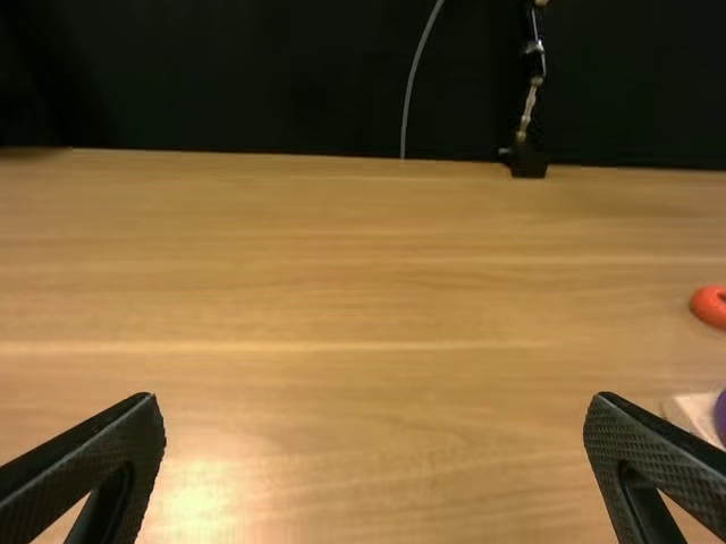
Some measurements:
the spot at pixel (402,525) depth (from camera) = 8.5 inches
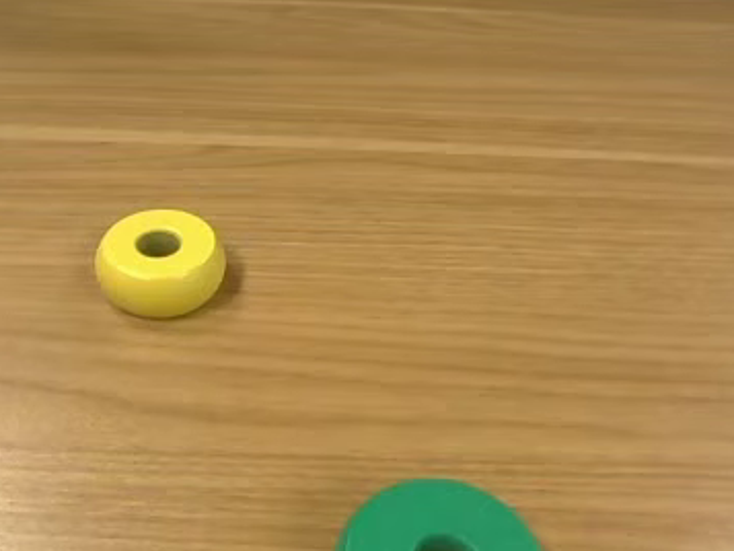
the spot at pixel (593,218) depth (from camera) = 14.6 inches
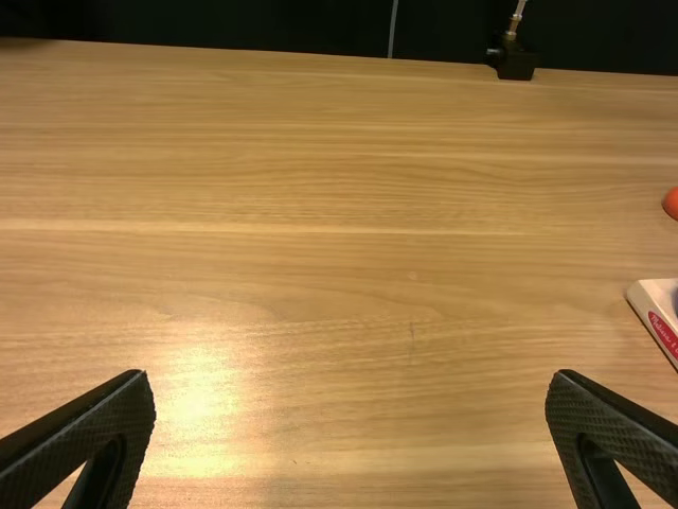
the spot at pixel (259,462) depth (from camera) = 7.5 inches
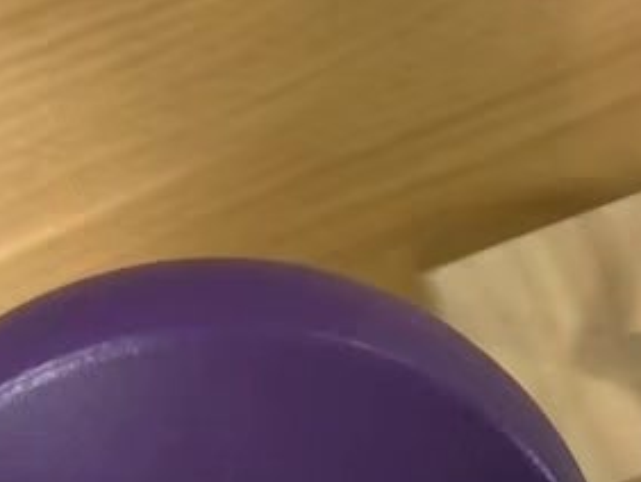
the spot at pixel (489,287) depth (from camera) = 11.3 inches
